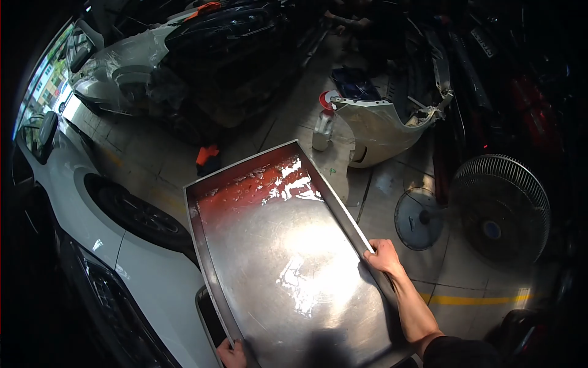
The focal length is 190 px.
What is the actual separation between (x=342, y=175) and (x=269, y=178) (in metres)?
0.70

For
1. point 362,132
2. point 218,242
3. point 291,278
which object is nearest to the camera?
point 291,278

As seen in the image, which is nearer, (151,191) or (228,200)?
(228,200)

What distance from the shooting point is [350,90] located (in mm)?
1467

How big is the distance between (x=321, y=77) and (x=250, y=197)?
4.635 ft

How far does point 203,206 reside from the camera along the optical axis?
642 millimetres

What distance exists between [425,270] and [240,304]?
1301 millimetres

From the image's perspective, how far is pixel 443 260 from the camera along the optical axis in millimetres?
1051

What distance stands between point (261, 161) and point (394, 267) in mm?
575

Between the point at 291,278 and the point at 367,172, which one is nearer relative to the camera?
the point at 291,278

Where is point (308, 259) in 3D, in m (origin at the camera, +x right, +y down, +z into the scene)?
(0.023, 0.242, 0.546)

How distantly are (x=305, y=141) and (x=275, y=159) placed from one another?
25.86 inches

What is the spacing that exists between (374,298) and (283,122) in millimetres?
1277

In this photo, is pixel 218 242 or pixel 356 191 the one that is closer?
pixel 218 242

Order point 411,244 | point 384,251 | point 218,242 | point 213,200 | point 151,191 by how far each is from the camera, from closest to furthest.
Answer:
1. point 384,251
2. point 218,242
3. point 213,200
4. point 411,244
5. point 151,191

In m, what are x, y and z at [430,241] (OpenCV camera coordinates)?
(0.943, 0.443, 1.089)

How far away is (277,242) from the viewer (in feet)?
1.91

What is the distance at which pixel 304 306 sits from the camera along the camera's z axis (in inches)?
18.59

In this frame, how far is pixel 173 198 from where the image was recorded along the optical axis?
1.21 meters

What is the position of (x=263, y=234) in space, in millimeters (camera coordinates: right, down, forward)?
(-122, 177, 597)

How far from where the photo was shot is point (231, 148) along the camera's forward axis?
1.27 m

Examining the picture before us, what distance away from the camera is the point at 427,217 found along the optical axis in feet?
3.68

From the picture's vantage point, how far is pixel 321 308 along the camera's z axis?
18.41 inches
